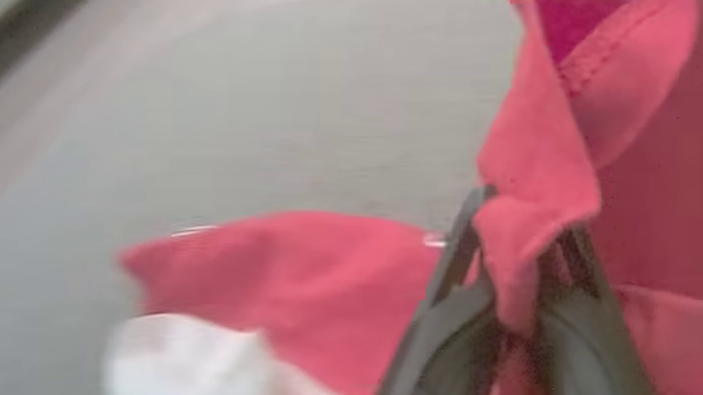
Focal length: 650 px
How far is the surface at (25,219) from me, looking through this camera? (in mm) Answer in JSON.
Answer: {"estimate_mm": 520}
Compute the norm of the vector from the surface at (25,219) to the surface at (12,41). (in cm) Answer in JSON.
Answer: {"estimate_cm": 222.2}
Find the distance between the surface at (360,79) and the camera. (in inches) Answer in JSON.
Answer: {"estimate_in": 15.6}
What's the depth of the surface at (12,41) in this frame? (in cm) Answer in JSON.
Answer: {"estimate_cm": 247.6}
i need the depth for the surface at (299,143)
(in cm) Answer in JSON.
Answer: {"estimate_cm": 38.3}
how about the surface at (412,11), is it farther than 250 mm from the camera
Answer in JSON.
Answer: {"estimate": true}
